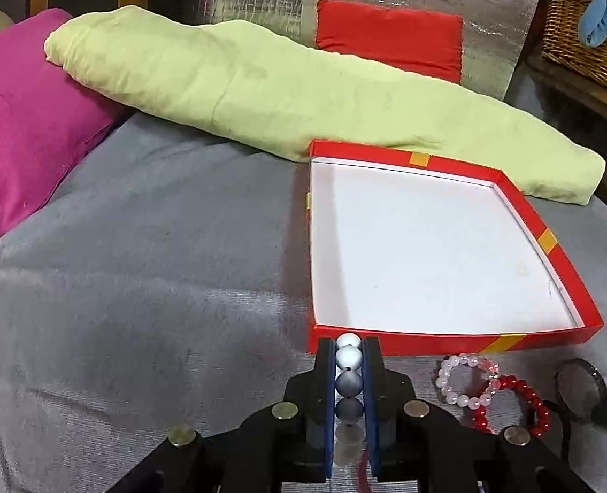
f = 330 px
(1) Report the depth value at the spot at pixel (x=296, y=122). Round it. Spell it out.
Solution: Thirty-six centimetres.
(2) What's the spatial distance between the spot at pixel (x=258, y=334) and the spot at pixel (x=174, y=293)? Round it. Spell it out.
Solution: Seven centimetres.
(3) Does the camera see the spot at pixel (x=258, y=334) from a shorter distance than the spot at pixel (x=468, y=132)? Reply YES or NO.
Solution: YES.
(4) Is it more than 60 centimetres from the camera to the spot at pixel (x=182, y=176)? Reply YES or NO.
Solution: NO.
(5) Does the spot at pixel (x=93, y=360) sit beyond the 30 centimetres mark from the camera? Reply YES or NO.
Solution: NO.
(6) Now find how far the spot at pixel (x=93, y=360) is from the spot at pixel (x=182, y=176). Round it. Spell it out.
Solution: Twenty-three centimetres.
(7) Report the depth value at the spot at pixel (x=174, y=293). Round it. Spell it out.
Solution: Twenty-three centimetres.
